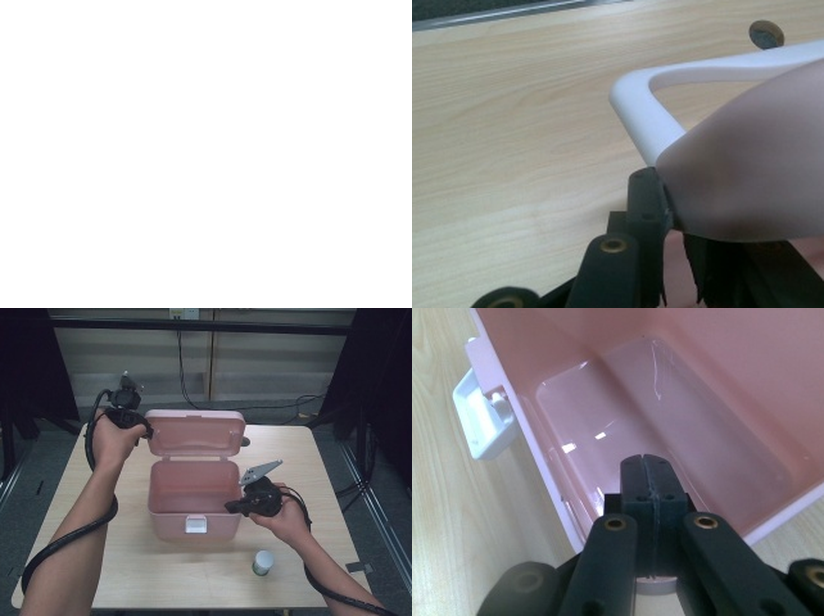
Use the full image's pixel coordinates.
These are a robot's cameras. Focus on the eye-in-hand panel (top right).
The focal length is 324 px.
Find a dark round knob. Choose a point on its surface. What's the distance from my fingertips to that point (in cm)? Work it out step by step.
Where the fingertips would meet: at (667, 195), depth ≈ 11.4 cm
Dark round knob: at (766, 33), depth ≈ 42.6 cm
Forward = object depth − fingertip depth = 42.6 − 11.4 = 31.2 cm
Right of the fingertips ≈ 15.9 cm
Down from the fingertips ≈ -19.4 cm
Straight-line distance = √(forward² + right² + down²) = √(31.2² + 15.9² + (-19.4)²) = 40.0 cm
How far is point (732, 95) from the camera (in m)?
0.381
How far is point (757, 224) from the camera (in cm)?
6.6
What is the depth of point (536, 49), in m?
0.364
